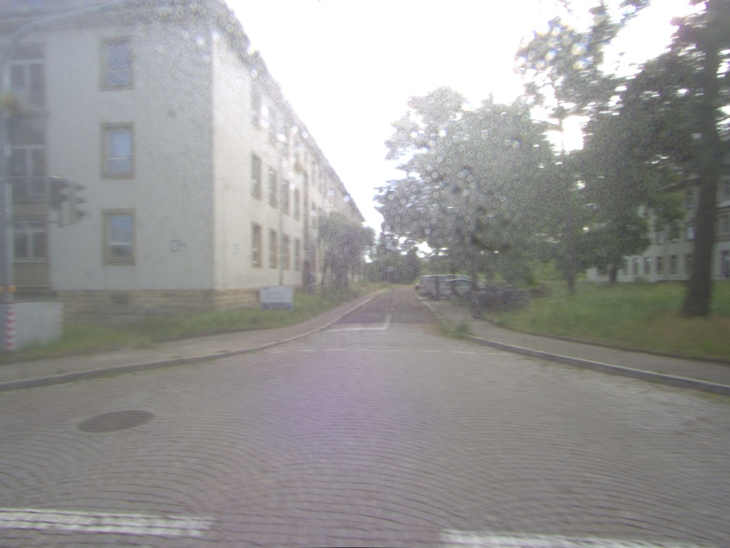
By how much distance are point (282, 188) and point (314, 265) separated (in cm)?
1180

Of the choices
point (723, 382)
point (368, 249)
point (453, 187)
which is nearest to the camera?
point (723, 382)

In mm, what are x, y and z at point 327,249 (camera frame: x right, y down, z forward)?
(-3318, -2094, 39442)

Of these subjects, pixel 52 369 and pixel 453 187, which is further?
pixel 453 187

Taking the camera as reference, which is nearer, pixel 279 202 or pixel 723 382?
pixel 723 382

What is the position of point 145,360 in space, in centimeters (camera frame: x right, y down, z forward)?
(-424, 160, 847)

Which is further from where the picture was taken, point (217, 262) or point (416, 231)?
point (416, 231)

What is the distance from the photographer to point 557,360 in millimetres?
8865

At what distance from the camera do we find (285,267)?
2873 cm

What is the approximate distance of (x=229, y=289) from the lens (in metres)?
19.4

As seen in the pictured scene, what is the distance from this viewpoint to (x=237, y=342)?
37.2 feet

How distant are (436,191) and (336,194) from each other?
28721mm

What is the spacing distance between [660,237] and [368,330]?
194ft

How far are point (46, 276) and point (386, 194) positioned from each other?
17.1m

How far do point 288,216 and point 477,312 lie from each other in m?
16.6

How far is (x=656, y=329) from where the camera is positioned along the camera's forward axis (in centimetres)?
1156

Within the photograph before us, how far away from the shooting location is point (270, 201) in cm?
2561

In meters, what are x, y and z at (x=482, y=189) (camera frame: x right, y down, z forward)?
(6.01, -4.15, 23.24)

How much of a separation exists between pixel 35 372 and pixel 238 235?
13703 mm

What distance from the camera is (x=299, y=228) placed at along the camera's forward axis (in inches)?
1294

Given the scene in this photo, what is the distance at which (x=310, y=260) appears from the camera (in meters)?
36.9

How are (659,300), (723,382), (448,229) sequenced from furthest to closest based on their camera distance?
(448,229), (659,300), (723,382)

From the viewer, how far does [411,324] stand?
15881 millimetres
